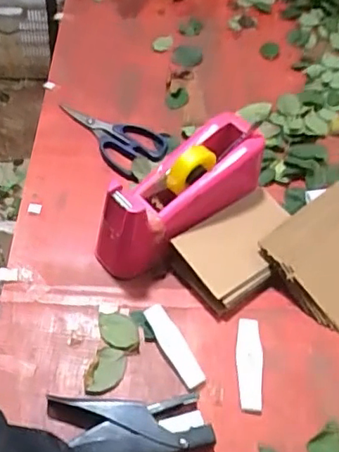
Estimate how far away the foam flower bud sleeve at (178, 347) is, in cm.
55.3
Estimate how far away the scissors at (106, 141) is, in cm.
73.2
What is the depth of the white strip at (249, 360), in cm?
54.0
